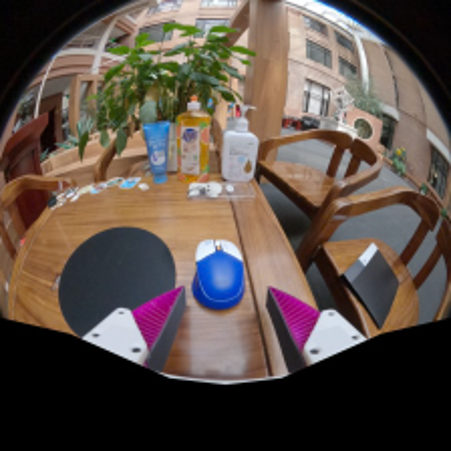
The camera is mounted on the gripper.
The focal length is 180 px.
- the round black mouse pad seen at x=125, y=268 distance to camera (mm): 221
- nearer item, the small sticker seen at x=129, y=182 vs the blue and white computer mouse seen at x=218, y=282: blue and white computer mouse
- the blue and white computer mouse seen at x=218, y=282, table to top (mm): 39
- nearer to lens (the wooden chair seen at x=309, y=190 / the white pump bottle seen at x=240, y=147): white pump bottle
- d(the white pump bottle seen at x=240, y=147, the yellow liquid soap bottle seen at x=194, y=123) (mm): 122
